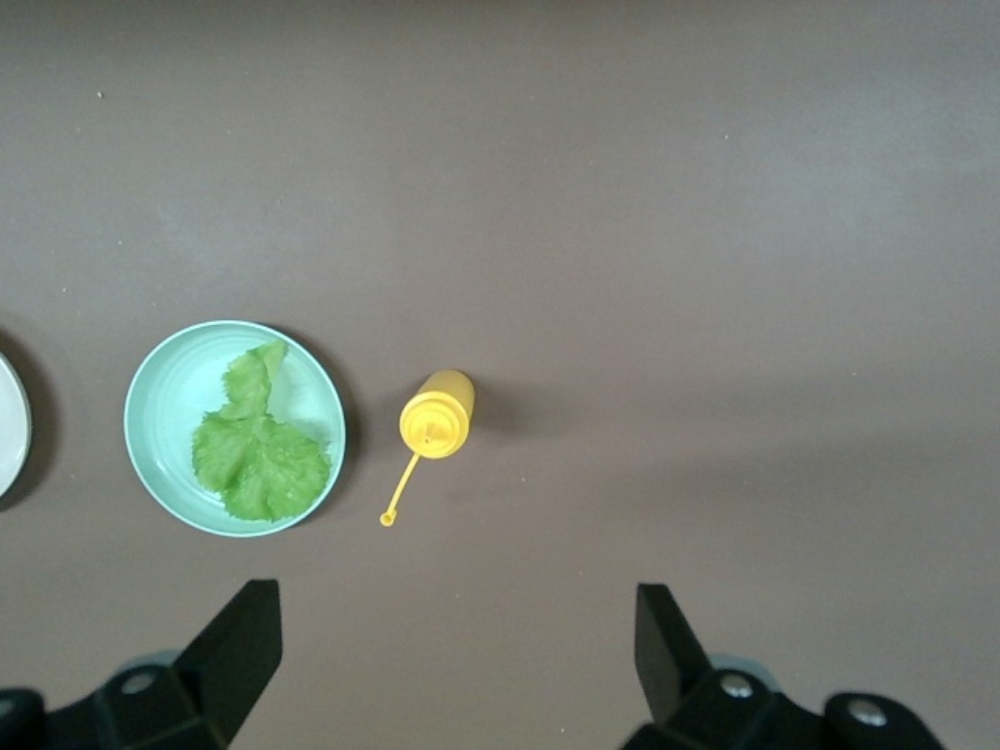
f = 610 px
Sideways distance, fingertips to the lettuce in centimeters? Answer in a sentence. The side-to-side move that centers the gripper on the lettuce is 20.1 centimetres left.
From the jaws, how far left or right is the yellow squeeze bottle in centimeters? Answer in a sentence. The sideways correction needed to align the end effector with the yellow squeeze bottle is 3.3 centimetres left.
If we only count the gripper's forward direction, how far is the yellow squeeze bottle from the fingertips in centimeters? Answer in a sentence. The gripper's remaining advance to be level with the yellow squeeze bottle is 24.9 centimetres.
